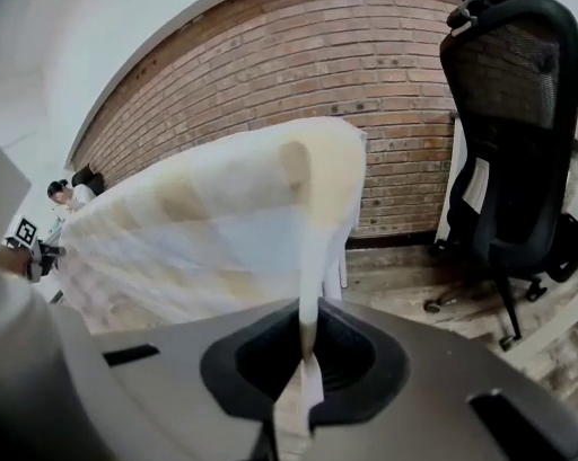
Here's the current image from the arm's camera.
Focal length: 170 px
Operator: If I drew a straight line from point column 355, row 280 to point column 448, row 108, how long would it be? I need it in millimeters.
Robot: roughly 977 millimeters
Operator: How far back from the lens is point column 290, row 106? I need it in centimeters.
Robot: roughly 65.5 centimeters
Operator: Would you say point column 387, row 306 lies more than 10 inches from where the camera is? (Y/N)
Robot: Y
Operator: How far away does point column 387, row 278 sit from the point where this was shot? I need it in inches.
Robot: roughly 32.2 inches
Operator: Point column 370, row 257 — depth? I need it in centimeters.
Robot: roughly 96.2 centimeters
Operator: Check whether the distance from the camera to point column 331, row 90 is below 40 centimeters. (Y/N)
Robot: N
